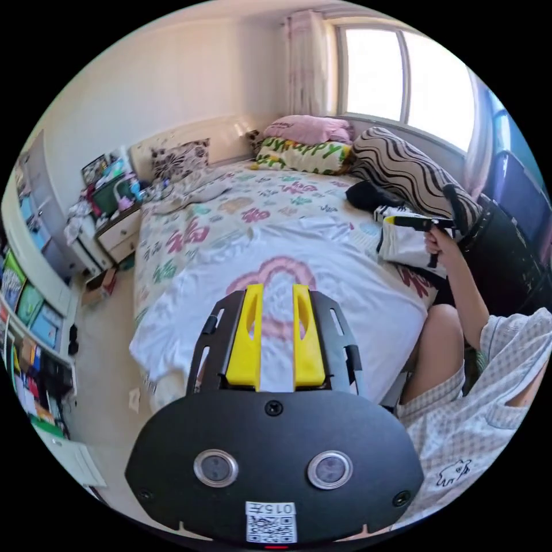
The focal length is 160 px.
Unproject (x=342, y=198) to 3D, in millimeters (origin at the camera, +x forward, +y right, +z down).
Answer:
(734, 331, -426)

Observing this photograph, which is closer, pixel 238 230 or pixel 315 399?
pixel 315 399

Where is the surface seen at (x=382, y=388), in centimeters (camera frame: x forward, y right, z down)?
(26.2, 22.7, 23.3)

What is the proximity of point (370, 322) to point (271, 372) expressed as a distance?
247 mm

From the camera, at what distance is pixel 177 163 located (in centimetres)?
105.2

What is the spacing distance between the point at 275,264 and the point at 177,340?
322 mm

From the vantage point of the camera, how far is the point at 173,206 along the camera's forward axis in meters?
0.806

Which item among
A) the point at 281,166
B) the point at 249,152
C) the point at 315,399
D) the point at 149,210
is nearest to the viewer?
the point at 315,399

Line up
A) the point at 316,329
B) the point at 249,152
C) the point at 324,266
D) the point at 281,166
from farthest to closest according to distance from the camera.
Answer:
the point at 249,152 > the point at 281,166 > the point at 324,266 > the point at 316,329

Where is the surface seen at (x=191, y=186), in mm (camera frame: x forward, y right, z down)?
(1007, -668, -723)

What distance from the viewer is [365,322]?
336mm

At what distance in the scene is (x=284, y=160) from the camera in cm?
112.3

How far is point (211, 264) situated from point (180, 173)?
4.268ft

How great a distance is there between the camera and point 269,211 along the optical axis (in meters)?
0.657

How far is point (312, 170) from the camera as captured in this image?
1.053m

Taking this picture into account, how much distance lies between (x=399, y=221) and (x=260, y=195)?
67.0cm

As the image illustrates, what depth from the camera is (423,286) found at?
394 mm

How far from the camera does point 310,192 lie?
0.777 meters

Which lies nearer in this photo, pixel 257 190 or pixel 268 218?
pixel 268 218

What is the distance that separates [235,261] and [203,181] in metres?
1.026

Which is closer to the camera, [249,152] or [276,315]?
[276,315]

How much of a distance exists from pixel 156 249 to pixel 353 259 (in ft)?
2.526

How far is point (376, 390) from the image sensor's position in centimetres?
25.3
